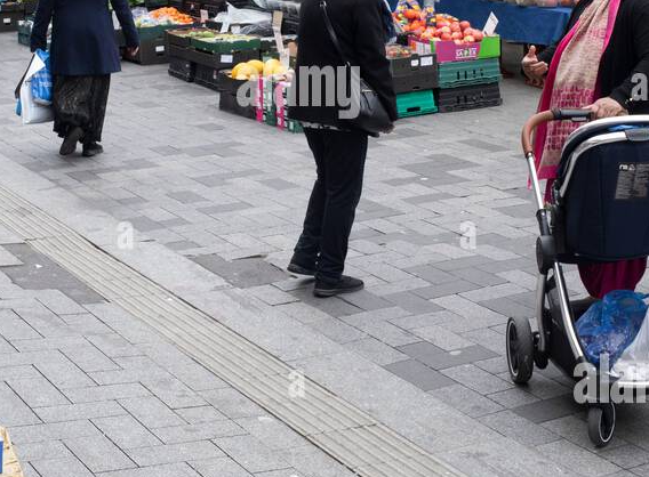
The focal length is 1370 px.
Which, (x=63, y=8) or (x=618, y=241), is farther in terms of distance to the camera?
(x=63, y=8)

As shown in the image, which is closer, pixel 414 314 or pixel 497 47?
pixel 414 314

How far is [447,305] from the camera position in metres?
7.26

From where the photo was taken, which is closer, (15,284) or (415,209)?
(15,284)

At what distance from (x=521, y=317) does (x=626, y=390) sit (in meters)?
0.89

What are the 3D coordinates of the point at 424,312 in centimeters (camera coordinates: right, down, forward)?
(52, 38, 716)

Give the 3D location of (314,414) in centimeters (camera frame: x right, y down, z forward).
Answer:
(-4, 74, 583)

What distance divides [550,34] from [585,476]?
9.00 m

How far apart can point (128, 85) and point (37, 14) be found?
4101 millimetres

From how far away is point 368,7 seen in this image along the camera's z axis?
7164 millimetres

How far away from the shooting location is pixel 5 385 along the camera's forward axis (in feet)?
19.8

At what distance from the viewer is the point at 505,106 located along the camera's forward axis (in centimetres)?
1303

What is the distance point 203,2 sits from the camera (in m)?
17.2

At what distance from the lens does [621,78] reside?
20.4 ft

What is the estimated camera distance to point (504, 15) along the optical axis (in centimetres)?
1414

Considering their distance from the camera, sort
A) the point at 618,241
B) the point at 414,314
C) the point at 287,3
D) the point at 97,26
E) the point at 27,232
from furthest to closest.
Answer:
1. the point at 287,3
2. the point at 97,26
3. the point at 27,232
4. the point at 414,314
5. the point at 618,241

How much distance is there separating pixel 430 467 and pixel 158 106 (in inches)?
334

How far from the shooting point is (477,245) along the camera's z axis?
8.36 m

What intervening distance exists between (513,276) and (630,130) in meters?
2.45

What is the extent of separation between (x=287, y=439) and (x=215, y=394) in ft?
1.95

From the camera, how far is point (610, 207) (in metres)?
5.46

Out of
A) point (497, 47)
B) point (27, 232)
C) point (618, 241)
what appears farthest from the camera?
point (497, 47)

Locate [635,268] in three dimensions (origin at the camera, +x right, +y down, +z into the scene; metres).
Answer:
(1.38, 0.13, 6.17)
